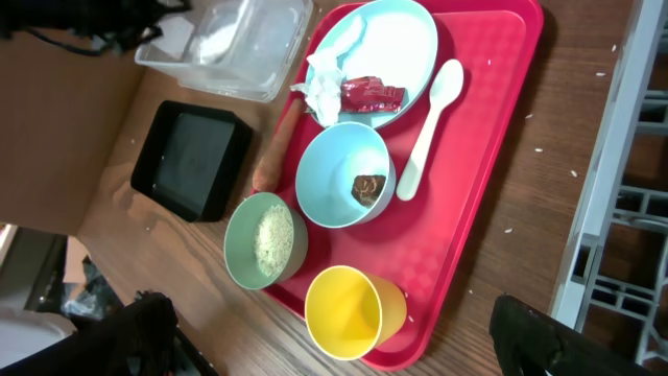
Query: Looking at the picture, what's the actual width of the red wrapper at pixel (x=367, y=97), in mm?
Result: 43 millimeters
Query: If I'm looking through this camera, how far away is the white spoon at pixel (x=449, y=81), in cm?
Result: 36 centimeters
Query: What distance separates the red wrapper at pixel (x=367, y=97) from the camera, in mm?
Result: 405 millimeters
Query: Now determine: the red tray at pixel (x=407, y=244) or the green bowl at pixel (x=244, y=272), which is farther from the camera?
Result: The green bowl
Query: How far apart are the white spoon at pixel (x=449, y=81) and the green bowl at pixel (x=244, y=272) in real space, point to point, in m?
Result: 0.34 meters
